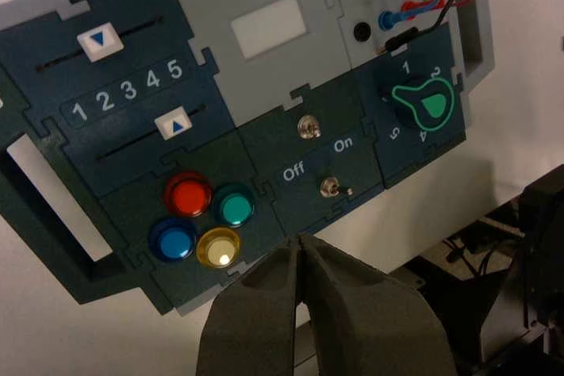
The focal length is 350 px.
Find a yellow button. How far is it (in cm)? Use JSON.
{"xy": [220, 247], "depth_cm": 24.9}
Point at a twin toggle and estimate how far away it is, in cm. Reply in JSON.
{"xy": [307, 127], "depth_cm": 25.2}
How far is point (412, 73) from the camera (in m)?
0.281
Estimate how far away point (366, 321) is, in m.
0.073
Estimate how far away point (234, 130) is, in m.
0.236
